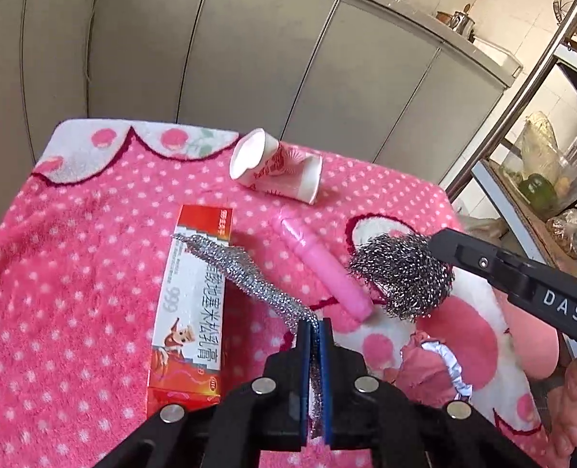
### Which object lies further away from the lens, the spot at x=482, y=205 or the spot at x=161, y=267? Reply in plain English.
Of the two, the spot at x=482, y=205 and the spot at x=161, y=267, the farther is the spot at x=482, y=205.

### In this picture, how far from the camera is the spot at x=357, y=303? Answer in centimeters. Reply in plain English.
The scene depth at the spot at x=357, y=303 is 21.7 centimetres.

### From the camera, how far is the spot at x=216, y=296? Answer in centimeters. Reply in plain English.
In this image, the depth of the spot at x=216, y=296 is roughly 17.3 centimetres.

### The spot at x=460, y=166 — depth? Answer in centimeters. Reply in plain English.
The spot at x=460, y=166 appears at a camera distance of 114.8 centimetres.

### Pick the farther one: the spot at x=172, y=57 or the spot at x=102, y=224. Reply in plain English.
Of the two, the spot at x=172, y=57 and the spot at x=102, y=224, the farther is the spot at x=172, y=57.

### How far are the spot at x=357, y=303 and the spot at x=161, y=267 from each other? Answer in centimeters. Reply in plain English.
The Euclidean distance from the spot at x=357, y=303 to the spot at x=161, y=267 measures 14.9 centimetres.

